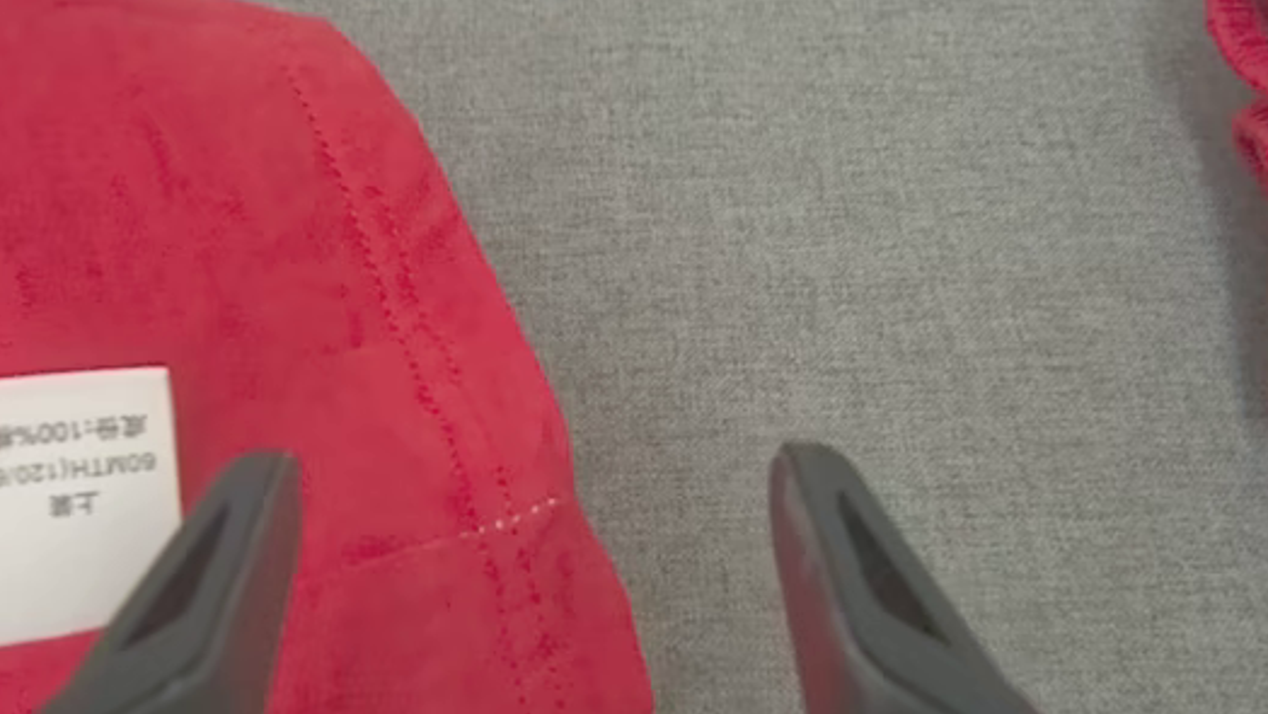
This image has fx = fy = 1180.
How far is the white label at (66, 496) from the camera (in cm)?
14.6
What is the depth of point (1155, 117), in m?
0.222
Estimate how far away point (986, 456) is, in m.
0.190
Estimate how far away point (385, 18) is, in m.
0.234
